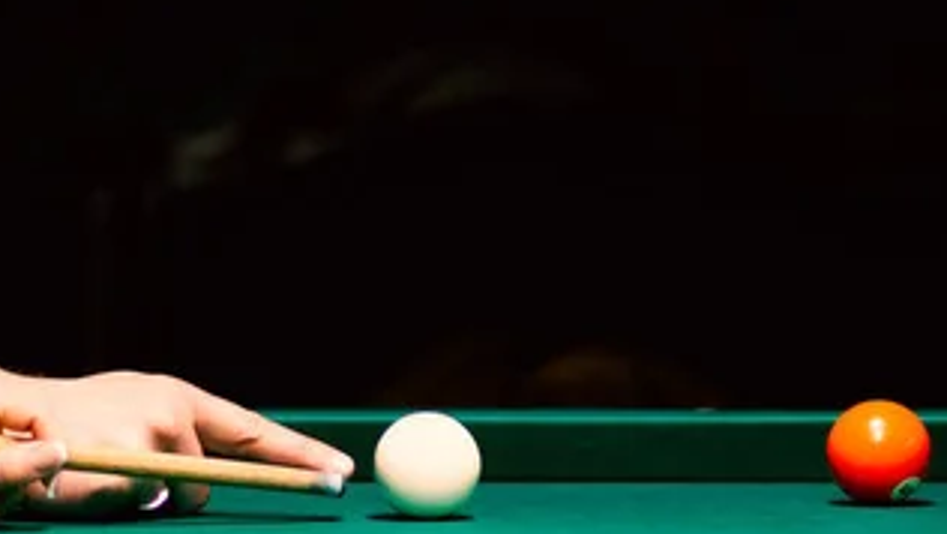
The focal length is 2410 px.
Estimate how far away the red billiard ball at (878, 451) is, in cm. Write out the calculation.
Endpoints: (825, 451), (932, 451)
True size ≈ 15.9 cm
Size in the image = 932 - 825 = 107 px
Distance = focal length * true size / size in the image = 2410 * 15.9 / 107 = 358.1 cm
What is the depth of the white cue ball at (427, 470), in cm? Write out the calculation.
Endpoints: (374, 464), (482, 464)
True size ≈ 15.4 cm
Size in the image = 482 - 374 = 108 px
Distance = focal length * true size / size in the image = 2410 * 15.4 / 108 = 343.6 cm
